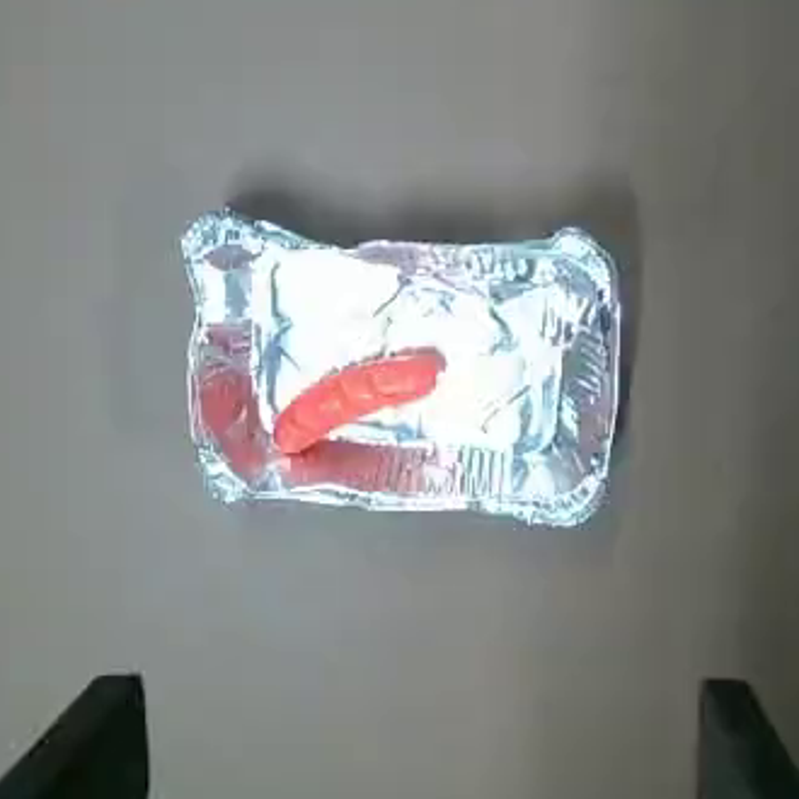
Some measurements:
> how much distance between gripper fingers and the foil pan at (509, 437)
37.4 centimetres.
> Side of the red-orange sausage with respect to the end effector: left or right?
Left.
> How far must I push the gripper forward so the fingertips line up with the red-orange sausage?
36.5 centimetres.
> How far vertically does the red-orange sausage sit from the gripper's forward line, in the gripper's own frame?
Up: 0.9 centimetres.
